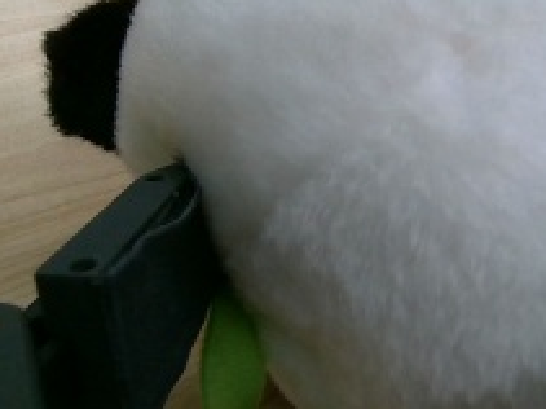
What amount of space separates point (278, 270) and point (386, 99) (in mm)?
35

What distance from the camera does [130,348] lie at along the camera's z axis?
73 mm

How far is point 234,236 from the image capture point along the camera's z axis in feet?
0.30

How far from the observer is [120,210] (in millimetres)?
84

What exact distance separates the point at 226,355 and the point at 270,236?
0.81 inches

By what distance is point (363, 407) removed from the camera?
99 mm

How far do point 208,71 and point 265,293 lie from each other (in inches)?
1.45

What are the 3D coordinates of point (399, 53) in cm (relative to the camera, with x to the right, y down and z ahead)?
(2.0, -2.4, 8.8)

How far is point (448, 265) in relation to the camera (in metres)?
0.08

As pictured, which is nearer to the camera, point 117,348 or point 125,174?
point 117,348

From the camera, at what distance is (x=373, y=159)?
0.263 feet

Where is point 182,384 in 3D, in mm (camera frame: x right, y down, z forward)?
(-21, 44, 145)

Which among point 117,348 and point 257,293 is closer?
point 117,348

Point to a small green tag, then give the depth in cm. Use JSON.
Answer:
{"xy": [234, 371], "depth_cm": 9.7}

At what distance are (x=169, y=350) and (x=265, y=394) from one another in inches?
2.69

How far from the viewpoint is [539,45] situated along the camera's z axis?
0.264 ft

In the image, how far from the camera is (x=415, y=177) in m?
0.08

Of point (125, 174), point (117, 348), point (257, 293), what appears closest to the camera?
point (117, 348)
